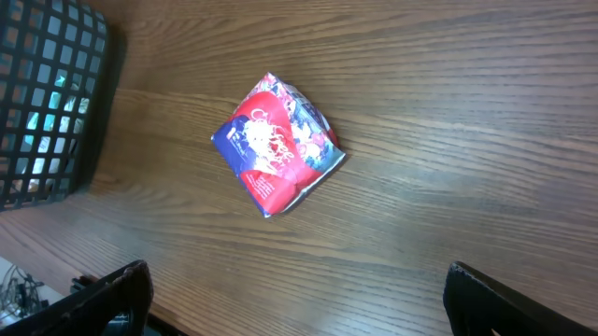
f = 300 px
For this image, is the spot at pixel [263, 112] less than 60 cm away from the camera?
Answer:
Yes.
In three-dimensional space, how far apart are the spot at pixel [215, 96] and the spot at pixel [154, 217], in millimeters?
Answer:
228 mm.
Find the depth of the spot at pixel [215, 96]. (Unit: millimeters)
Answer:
461 mm.
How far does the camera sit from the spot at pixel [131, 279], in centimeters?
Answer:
8.4 cm.
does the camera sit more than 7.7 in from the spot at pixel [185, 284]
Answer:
Yes.
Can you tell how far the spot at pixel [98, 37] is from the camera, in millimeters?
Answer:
529 mm.
